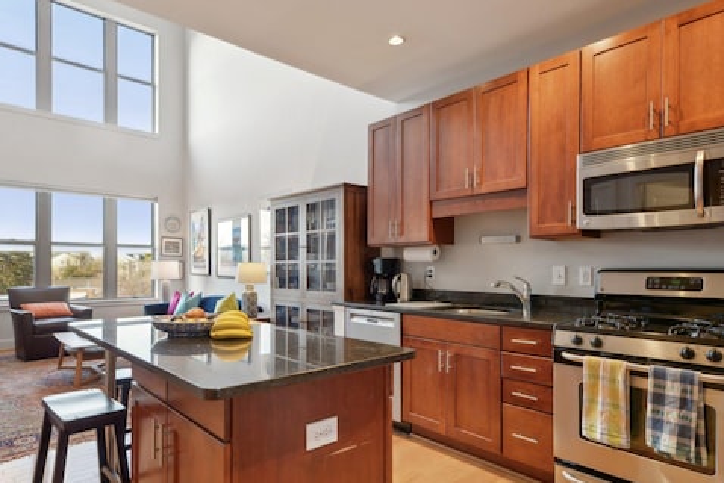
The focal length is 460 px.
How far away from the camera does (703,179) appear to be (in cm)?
225

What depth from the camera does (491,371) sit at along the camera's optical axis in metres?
2.71

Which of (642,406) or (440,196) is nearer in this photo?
(642,406)

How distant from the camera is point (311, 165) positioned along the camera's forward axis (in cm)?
532

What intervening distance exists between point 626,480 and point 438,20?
105 inches

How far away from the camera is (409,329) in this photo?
3180 mm

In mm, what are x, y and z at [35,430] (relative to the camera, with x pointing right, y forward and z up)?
(-2366, 3145, -1372)

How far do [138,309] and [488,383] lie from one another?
6553mm

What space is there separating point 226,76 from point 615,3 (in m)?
5.67

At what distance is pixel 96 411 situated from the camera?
1798 mm

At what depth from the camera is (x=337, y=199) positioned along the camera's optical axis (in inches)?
158

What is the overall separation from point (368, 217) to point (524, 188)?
1356 millimetres

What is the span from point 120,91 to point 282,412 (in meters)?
7.97

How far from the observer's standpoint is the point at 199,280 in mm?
7650

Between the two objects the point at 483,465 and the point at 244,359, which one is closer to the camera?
the point at 244,359

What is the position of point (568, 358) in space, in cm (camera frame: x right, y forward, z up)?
(102, 231, -58)

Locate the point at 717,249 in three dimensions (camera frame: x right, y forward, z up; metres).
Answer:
(1.84, 2.50, -0.05)

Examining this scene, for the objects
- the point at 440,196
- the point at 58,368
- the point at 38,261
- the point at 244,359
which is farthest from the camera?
the point at 38,261

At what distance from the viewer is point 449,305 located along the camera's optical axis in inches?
143

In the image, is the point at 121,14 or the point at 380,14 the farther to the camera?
the point at 121,14

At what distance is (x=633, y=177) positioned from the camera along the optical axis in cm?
250

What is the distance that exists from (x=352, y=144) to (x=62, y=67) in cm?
538

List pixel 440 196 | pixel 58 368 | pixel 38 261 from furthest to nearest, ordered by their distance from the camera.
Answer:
pixel 38 261 → pixel 58 368 → pixel 440 196
